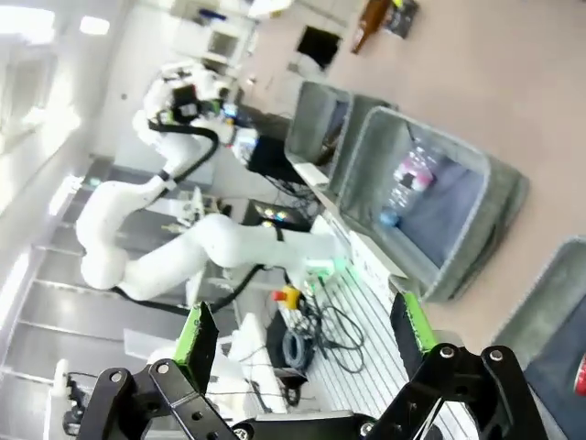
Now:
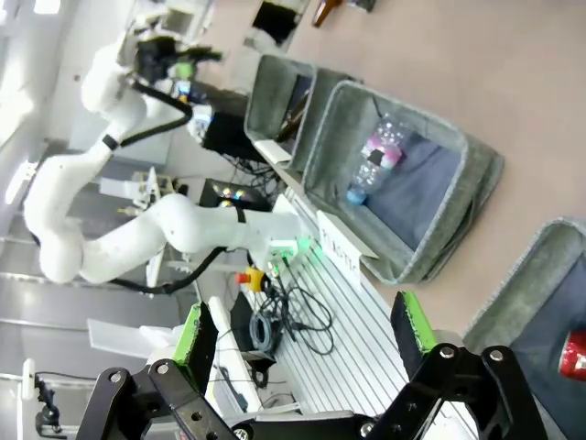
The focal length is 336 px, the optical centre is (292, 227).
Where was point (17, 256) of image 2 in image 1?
[58, 265]
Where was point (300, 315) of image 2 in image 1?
[333, 334]
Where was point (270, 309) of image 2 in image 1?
[304, 326]
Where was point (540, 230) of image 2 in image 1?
[557, 249]
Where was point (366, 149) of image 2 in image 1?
[399, 173]
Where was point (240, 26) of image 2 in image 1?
[284, 50]
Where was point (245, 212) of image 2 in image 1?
[284, 231]
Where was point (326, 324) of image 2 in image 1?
[357, 343]
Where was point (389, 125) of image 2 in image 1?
[420, 149]
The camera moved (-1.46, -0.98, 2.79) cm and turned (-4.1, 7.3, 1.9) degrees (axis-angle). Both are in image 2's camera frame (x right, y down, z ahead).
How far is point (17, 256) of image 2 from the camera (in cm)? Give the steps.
In image 1: (58, 265)
Lens distortion: too large to triangulate
Estimated depth ≈ 252.7 cm
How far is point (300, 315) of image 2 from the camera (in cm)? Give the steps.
In image 1: (333, 334)
Lens distortion: small
Corrected for the turn = (333, 334) rotated by (4.1, -7.3, -1.9) degrees = (293, 307)
Shift in y = 307 - 315 = -8 px, too small to triangulate
Estimated depth ≈ 93.1 cm
